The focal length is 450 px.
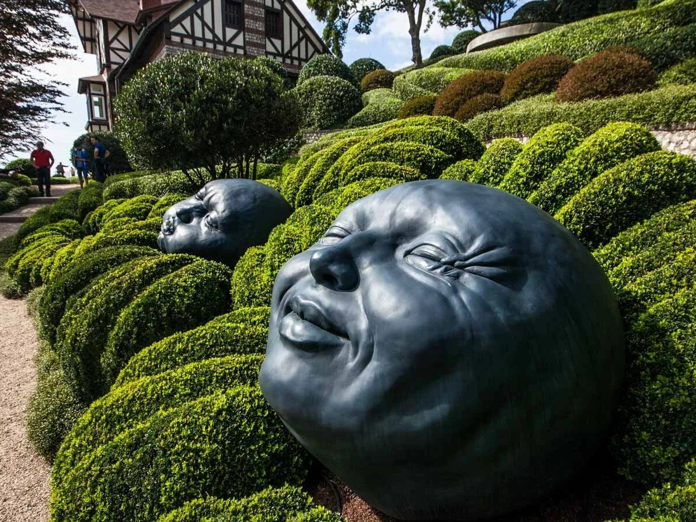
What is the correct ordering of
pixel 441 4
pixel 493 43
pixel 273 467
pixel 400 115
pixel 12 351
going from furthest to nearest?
pixel 441 4, pixel 493 43, pixel 400 115, pixel 12 351, pixel 273 467

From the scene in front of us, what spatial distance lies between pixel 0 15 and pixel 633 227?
23.1m

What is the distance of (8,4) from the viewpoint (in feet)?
58.2

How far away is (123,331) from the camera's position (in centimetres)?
371

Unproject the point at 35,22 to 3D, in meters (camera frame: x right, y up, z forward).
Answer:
(-12.67, 9.69, 18.63)

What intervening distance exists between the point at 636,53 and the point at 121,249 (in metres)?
10.8

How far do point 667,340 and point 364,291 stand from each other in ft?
4.70

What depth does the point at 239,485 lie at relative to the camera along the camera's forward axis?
2.25 meters

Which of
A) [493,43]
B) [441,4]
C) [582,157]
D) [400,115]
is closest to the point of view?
[582,157]

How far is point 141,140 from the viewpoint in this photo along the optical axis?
8.97 metres

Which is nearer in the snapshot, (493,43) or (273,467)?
(273,467)

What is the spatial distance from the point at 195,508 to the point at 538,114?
7.98m

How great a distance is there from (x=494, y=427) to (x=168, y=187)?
1187 centimetres

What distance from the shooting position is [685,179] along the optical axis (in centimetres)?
283

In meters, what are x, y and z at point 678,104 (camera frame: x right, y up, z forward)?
(4.58, 2.17, 6.07)

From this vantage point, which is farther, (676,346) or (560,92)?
(560,92)

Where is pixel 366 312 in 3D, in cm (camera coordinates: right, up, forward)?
(7, -19, 169)

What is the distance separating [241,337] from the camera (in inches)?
122

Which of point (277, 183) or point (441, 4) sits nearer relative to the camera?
point (277, 183)

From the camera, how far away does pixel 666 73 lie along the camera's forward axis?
9688 millimetres

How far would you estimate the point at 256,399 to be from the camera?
250 cm

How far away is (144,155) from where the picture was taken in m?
9.23

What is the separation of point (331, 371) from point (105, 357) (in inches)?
111
